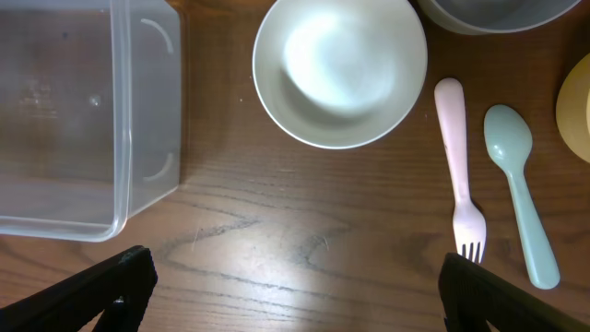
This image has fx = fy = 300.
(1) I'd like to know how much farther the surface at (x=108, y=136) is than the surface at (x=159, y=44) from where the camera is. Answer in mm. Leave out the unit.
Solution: 40
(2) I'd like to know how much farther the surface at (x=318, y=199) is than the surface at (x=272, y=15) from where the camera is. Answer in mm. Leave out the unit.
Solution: 62
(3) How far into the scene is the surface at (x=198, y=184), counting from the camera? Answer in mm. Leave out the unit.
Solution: 278
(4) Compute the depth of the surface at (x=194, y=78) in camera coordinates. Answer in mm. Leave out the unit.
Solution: 265
